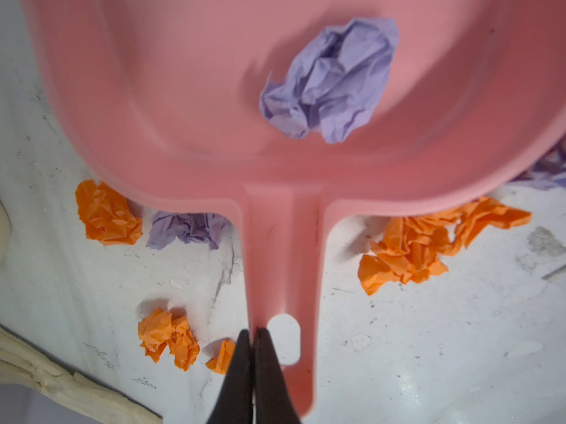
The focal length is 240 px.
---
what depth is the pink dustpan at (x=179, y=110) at The depth is 9.3 centimeters.
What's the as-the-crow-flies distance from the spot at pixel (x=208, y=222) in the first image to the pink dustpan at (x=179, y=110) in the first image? I get 4.9 centimeters.
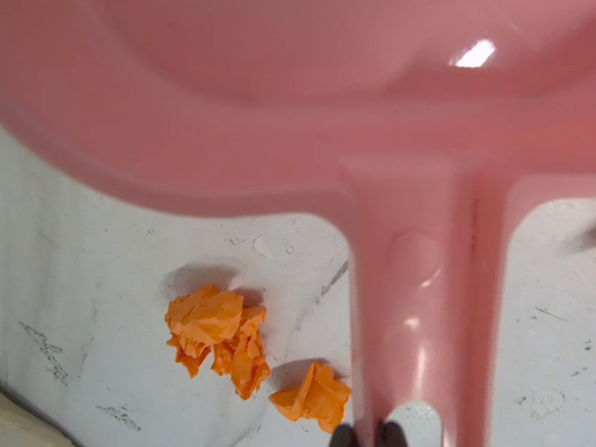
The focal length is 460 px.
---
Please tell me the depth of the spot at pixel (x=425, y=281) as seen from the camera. 8.2 centimeters.
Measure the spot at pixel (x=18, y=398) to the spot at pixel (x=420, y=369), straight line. roughly 32.5 centimeters
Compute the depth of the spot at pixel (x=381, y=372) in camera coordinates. I'd say 8.7 centimeters.
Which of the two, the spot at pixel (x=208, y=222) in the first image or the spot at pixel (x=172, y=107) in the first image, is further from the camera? That would be the spot at pixel (x=208, y=222) in the first image.
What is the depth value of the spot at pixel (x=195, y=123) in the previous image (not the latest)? It's roughly 9.5 centimeters from the lens.
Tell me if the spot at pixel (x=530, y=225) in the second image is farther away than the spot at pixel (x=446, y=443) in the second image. yes
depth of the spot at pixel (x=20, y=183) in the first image Maybe 13.2 centimeters.
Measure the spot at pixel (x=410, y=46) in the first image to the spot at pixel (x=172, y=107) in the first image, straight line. ~8.7 centimeters
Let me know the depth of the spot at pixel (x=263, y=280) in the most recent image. Somewhere near 19.8 centimeters.
